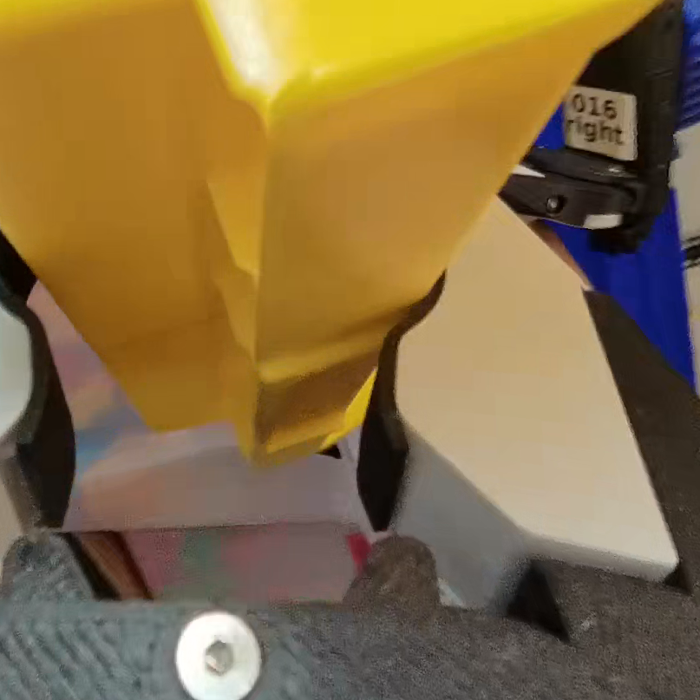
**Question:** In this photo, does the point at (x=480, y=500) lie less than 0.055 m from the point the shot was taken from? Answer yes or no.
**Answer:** no

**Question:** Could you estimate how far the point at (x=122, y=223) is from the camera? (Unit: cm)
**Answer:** 7.7 cm

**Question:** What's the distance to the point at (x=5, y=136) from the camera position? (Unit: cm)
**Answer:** 5.9 cm

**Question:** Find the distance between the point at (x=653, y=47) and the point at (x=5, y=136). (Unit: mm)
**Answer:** 302 mm

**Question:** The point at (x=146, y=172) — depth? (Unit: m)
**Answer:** 0.069 m

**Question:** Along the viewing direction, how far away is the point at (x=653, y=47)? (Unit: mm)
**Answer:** 293 mm

